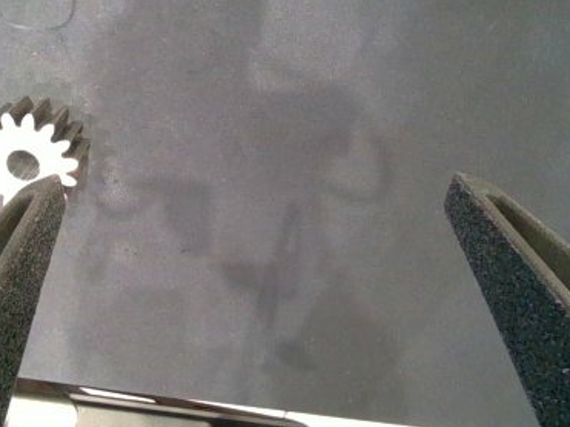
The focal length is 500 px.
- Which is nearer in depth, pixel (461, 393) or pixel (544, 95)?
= pixel (544, 95)
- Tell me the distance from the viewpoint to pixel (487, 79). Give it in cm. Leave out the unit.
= 26.8
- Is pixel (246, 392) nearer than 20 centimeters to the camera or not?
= no
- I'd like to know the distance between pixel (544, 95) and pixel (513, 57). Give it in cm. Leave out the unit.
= 2.9
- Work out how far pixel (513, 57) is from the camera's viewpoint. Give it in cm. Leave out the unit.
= 26.5
